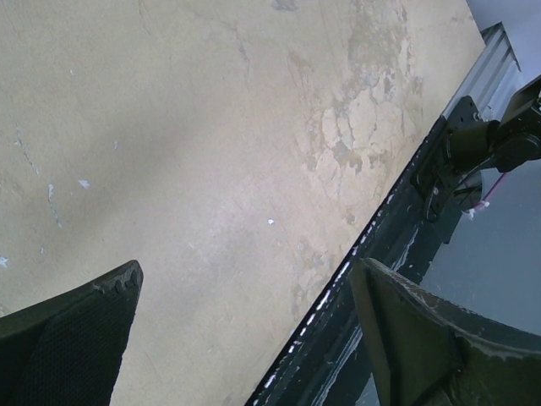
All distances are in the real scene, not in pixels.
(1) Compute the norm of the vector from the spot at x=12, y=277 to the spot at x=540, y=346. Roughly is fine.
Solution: 279 mm
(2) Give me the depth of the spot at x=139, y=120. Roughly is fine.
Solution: 288 mm
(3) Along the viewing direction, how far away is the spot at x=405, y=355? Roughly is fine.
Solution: 105 mm
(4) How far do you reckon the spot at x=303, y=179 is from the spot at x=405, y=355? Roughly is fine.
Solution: 281 mm
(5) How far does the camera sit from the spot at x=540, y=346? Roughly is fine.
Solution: 63 mm
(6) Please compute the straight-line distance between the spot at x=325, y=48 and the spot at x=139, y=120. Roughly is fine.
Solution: 230 mm
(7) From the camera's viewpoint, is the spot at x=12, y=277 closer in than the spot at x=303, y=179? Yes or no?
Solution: yes
